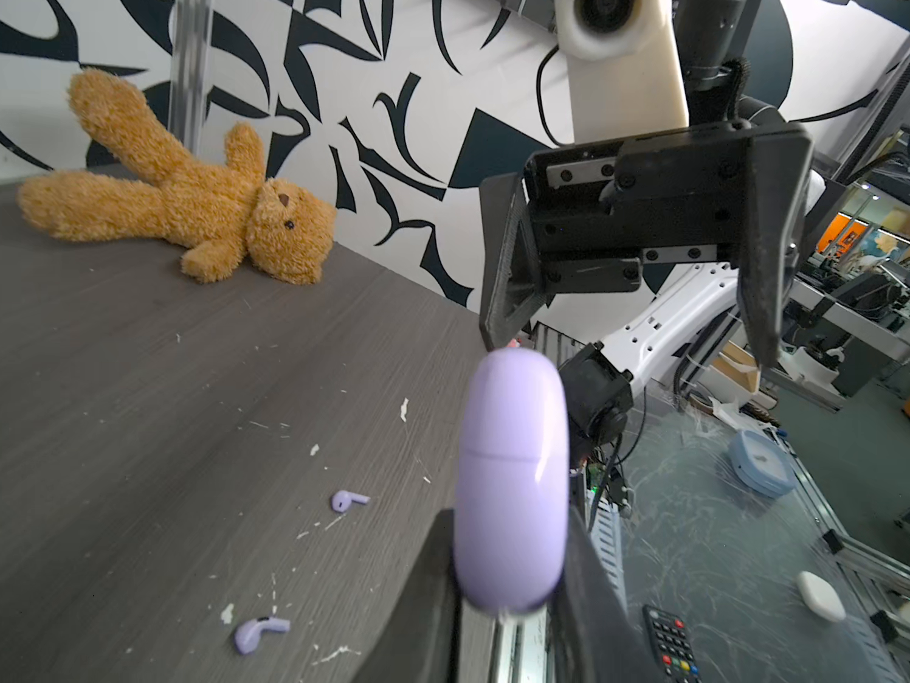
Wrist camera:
**Question:** Checking: how far is the lilac stemmed plastic earbud at pixel <247, 635> from my camera right now?
(A) 48.8 cm
(B) 90.5 cm
(C) 26.3 cm
**Answer:** C

**Question:** For a two-finger grasp, how wide is the pale purple charging case at pixel <514, 433>?
**Answer:** 1.9 cm.

**Question:** Compute the norm of the vector from the lilac stemmed plastic earbud at pixel <247, 635> to the pale purple charging case at pixel <514, 433>.
(A) 10.9 cm
(B) 18.4 cm
(C) 6.4 cm
(D) 31.4 cm
**Answer:** D

**Question:** Depth reading at the pale purple charging case at pixel <514, 433>?
(A) 12.3 cm
(B) 6.9 cm
(C) 3.8 cm
**Answer:** B

